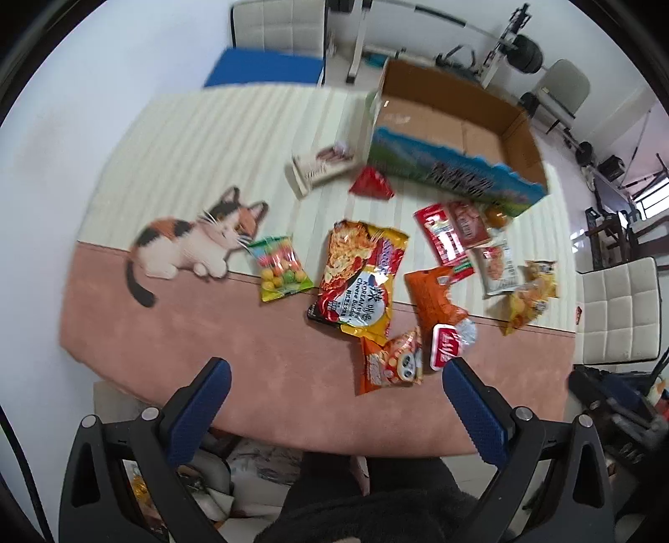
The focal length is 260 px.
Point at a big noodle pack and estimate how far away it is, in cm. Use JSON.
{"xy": [359, 275], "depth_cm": 36.8}
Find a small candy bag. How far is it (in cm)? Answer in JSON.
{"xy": [280, 267], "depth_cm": 38.7}
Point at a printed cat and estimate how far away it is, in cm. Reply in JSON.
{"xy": [196, 246], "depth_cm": 39.1}
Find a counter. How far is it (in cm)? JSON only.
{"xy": [271, 376], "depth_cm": 36.1}
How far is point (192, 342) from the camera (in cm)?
36.1
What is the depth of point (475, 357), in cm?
38.1
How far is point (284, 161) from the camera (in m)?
0.431
